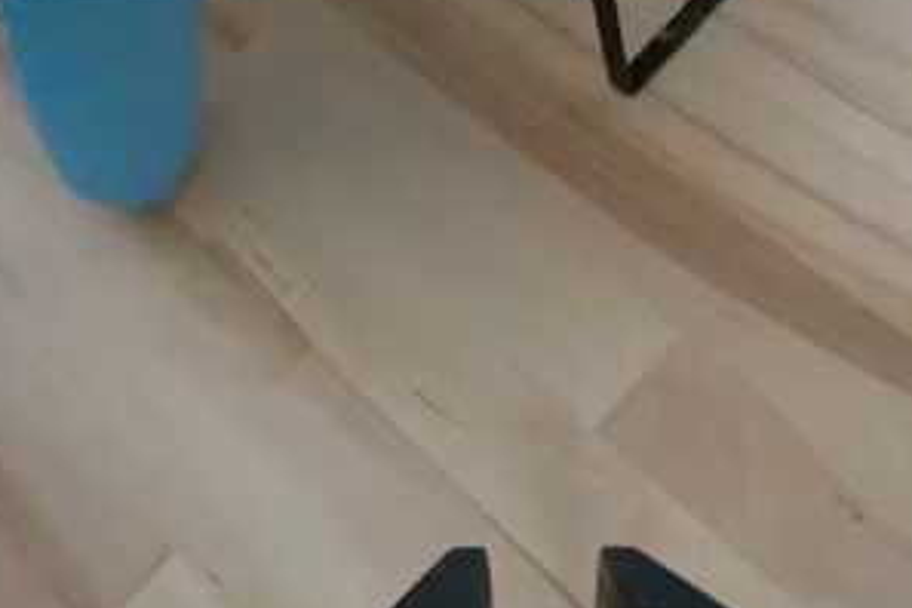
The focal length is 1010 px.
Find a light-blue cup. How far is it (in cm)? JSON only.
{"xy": [96, 10], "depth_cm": 33.5}
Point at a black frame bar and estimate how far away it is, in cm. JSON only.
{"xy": [631, 72], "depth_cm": 39.2}
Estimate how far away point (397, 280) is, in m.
0.39
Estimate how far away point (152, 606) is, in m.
0.37
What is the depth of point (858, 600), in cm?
31.4
